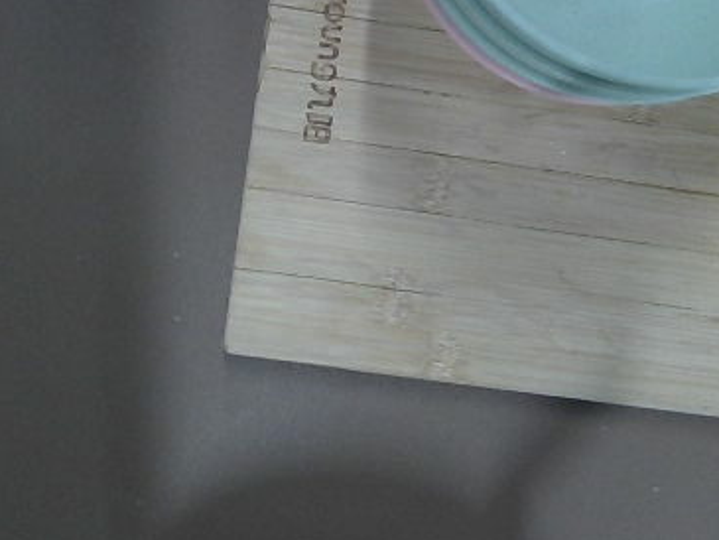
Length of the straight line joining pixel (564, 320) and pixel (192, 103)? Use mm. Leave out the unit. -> 164
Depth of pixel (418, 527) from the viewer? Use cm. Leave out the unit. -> 37.8
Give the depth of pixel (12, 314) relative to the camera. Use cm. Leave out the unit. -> 35.3
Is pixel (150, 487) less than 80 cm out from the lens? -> yes
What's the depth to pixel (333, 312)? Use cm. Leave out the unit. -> 34.6
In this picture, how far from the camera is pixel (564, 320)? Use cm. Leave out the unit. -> 35.2
